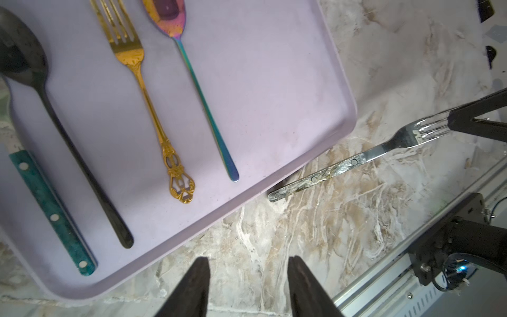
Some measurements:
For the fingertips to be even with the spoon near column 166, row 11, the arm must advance 0.147 meters.
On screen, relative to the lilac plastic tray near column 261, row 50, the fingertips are lower.
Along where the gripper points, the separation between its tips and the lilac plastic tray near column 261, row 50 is 0.185 meters.
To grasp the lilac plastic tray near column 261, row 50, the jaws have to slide right.
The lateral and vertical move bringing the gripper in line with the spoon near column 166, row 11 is 0.079 meters to the left and 0.132 meters up.
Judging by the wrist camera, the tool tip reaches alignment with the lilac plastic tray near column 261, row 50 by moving up.
